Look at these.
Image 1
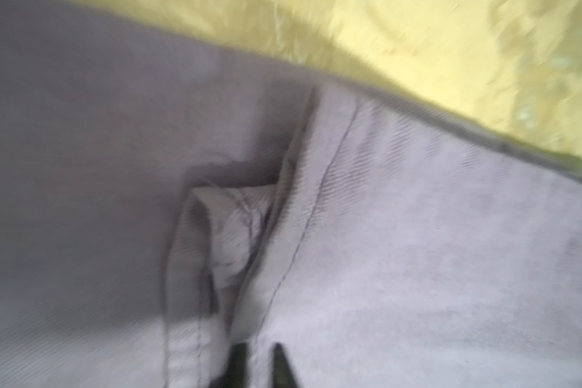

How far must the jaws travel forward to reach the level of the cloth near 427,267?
4cm
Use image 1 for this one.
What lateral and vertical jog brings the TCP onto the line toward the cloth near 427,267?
8cm to the right and 1cm up
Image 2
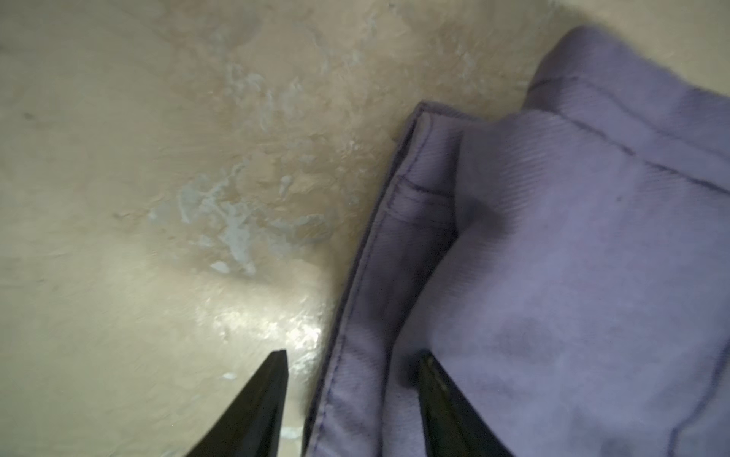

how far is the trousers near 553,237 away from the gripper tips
8cm
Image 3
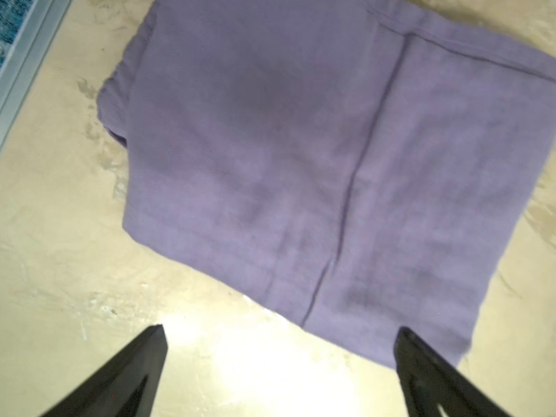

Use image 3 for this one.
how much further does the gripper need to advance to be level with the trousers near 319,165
12cm
